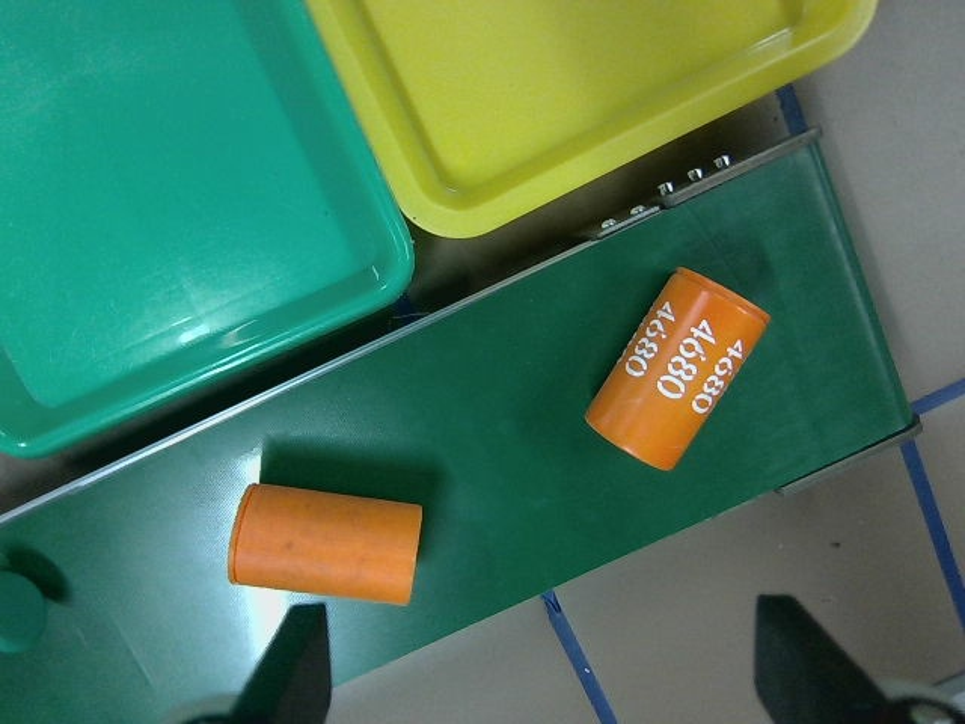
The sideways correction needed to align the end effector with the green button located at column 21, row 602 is 234 mm to the left.
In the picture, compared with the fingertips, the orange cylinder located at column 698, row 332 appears higher.
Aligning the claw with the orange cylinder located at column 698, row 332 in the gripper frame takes 80 mm to the right and 54 mm up.
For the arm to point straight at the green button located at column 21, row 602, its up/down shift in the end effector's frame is 76 mm down.
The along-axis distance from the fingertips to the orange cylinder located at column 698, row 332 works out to 150 mm.
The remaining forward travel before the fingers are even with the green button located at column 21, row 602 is 165 mm.
